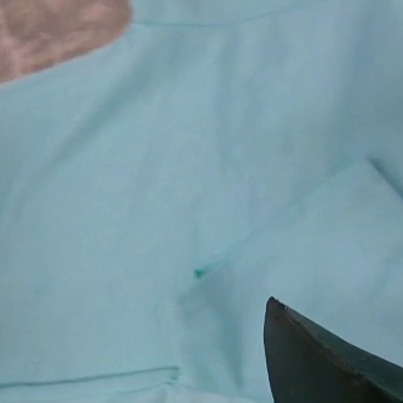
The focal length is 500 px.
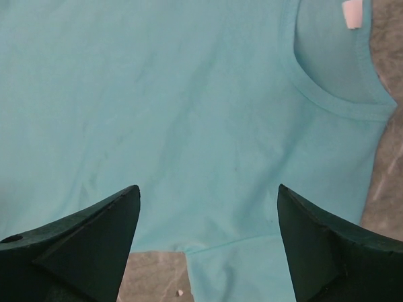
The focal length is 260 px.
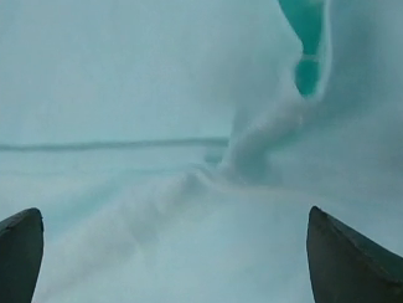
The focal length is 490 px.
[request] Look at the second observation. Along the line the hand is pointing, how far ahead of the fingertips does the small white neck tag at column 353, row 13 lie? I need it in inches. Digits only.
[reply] 7
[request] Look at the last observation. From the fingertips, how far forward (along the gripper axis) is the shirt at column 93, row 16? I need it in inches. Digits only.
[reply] 4
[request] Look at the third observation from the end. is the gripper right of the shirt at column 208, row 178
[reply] nope
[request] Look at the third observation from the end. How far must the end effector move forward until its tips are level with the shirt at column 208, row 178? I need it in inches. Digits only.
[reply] 6
